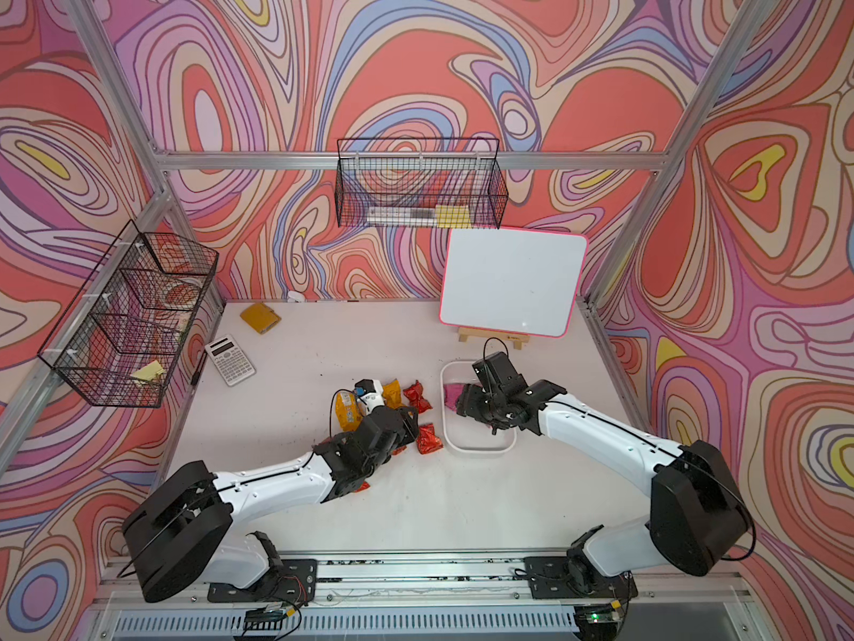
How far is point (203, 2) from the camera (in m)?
0.715
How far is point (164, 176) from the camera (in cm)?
91.9
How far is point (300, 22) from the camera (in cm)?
74.1
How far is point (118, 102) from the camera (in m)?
0.790
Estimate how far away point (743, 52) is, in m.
0.734
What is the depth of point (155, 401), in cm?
69.2
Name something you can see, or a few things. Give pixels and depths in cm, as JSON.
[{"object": "yellow note in left basket", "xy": [152, 371], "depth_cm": 72.5}, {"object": "yellow sticky notes", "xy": [449, 216], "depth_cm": 83.6}, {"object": "grey calculator", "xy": [228, 358], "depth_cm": 106.8}, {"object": "yellow square pad", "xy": [262, 318], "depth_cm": 118.0}, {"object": "green circuit board", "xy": [268, 617], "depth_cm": 71.1}, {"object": "pink framed whiteboard", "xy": [512, 281], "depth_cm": 102.7}]
